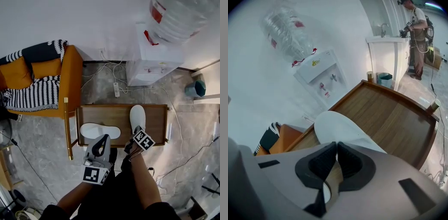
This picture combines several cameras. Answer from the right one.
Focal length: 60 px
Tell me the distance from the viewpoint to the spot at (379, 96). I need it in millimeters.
193 millimeters.

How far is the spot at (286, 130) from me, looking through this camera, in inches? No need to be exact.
25 inches.

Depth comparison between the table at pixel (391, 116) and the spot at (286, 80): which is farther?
The spot at (286, 80).

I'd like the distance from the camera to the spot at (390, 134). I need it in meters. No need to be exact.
0.13 meters.

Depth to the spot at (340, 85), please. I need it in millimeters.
520 millimeters.

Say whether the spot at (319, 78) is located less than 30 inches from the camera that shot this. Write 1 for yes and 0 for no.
1

